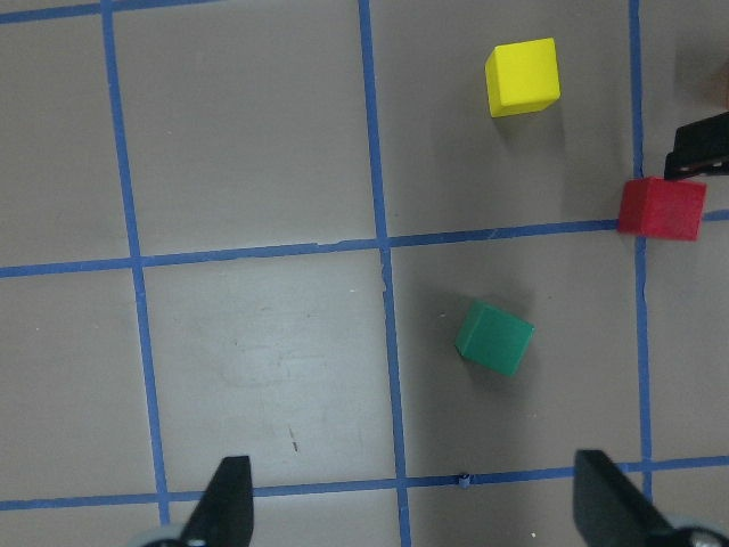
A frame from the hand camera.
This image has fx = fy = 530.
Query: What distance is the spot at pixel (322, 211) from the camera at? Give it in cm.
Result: 49.9 cm.
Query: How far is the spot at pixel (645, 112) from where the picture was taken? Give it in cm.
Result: 48.4 cm.
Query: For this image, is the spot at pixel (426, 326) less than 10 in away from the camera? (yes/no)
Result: No.
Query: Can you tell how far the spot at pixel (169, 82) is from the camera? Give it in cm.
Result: 49.2 cm.
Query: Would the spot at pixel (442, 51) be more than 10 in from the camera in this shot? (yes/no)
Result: Yes.
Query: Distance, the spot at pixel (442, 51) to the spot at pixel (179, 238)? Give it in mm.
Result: 301 mm.
